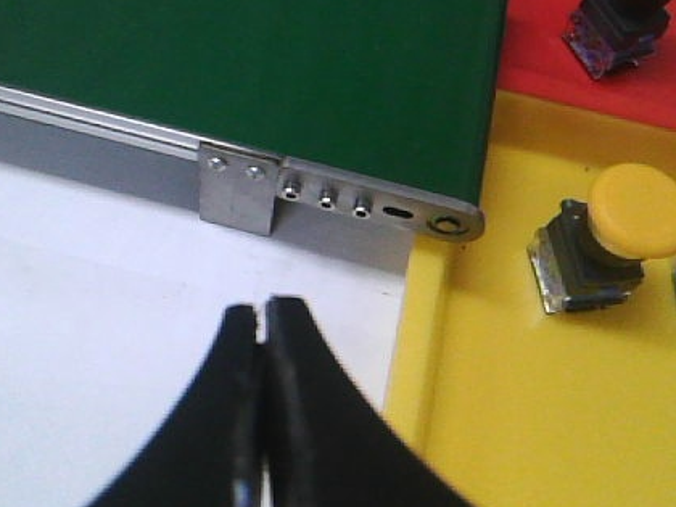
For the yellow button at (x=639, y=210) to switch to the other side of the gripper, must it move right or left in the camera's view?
left
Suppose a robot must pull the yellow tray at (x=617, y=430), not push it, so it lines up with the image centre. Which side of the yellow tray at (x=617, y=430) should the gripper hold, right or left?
left
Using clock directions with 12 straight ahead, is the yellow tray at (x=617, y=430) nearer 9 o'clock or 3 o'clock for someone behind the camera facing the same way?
3 o'clock
